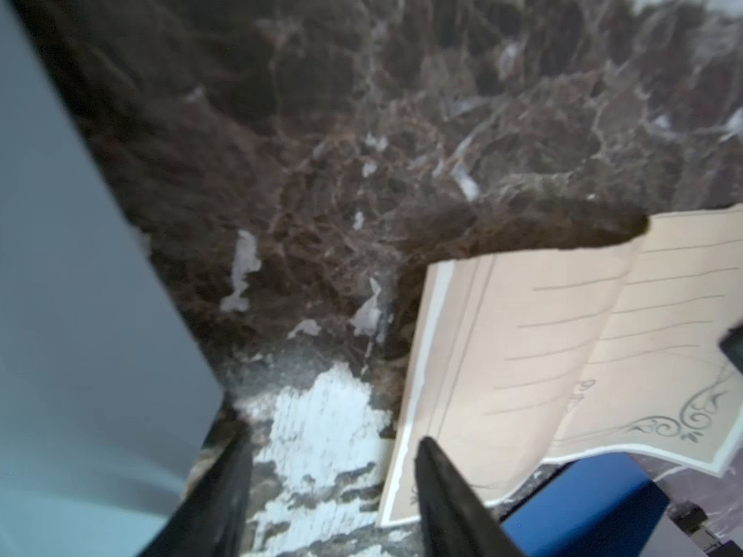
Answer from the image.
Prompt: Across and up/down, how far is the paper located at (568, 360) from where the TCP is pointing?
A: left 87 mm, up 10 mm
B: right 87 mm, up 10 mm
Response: B

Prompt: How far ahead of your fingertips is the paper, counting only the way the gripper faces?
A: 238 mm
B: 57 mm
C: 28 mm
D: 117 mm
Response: C

